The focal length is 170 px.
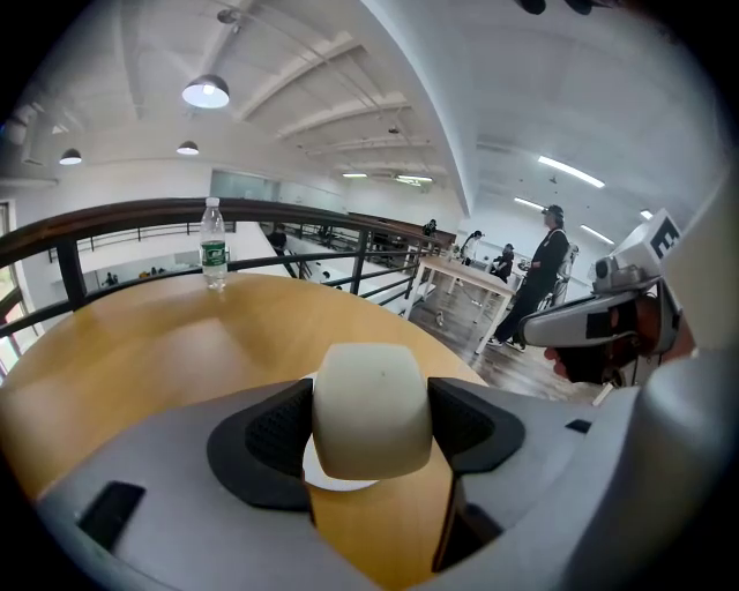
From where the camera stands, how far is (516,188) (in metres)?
4.069

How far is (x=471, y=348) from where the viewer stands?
1.819m

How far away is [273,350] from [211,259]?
31.0 cm

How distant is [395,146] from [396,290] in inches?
183.45

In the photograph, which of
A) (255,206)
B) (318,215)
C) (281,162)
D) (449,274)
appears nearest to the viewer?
(255,206)

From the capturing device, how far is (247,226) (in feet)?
14.230

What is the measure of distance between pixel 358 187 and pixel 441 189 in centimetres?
328.3

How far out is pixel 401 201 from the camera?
6.151m

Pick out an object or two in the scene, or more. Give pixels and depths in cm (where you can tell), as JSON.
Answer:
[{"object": "plastic water bottle", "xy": [211, 241]}, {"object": "cup", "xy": [372, 409]}, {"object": "dark railing", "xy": [140, 214]}, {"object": "saucer", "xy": [338, 485]}, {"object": "distant table", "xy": [462, 276], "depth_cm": 160.0}]

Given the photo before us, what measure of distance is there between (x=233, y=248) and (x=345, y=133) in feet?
16.214

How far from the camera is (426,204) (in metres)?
5.860

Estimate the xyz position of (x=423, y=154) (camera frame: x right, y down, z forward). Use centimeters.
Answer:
(162.1, -423.5, 433.4)

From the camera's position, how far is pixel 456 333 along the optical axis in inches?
81.65

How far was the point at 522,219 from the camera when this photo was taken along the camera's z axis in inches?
180.74

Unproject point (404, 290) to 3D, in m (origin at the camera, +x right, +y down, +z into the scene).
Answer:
(0.495, -0.040, 2.435)

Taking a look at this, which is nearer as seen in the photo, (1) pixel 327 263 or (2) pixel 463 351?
(2) pixel 463 351

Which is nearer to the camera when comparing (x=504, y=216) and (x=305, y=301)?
(x=305, y=301)

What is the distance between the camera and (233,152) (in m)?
3.817
